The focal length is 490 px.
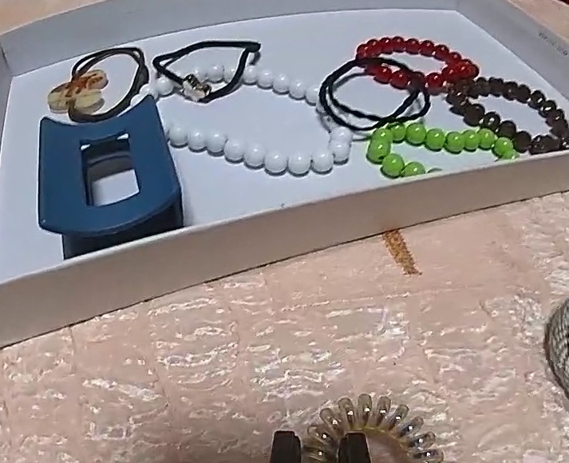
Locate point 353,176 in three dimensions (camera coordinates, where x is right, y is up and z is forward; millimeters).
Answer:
(29, 24, 205)

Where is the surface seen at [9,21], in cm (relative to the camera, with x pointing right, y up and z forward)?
(-21.9, 18.0, 32.8)

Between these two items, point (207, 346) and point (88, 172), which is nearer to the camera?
point (207, 346)

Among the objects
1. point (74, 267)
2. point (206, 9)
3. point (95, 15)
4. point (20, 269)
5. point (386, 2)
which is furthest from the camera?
point (386, 2)

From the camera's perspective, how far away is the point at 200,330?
0.155 metres

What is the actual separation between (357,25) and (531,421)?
0.268 meters

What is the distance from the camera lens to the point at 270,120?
0.749 feet

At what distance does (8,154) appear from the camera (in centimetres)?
21.7

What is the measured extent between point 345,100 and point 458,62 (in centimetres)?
8.4

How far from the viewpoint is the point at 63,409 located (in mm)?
135

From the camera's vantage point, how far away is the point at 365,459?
0.097 meters

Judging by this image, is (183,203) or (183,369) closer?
(183,369)

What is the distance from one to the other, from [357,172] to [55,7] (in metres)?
0.311

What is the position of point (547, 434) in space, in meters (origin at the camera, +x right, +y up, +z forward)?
(0.085, -0.062, 0.131)

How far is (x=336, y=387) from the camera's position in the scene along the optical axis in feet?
0.468

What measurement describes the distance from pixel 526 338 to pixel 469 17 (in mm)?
288

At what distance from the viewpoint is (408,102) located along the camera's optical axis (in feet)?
0.729

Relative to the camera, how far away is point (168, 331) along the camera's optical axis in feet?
0.507

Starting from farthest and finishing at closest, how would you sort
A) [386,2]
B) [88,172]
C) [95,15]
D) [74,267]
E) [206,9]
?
[386,2] > [206,9] > [95,15] > [88,172] > [74,267]

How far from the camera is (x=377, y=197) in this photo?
16.5 centimetres

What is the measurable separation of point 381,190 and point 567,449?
0.106 m

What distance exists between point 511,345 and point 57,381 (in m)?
0.153

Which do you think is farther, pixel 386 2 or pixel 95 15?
pixel 386 2
